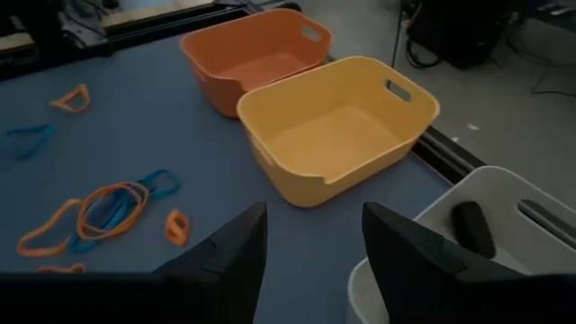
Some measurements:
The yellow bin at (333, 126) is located 0.314 m from the end effector's fingertips.
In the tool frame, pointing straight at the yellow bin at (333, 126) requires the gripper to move down.
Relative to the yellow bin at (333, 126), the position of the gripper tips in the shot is lower.
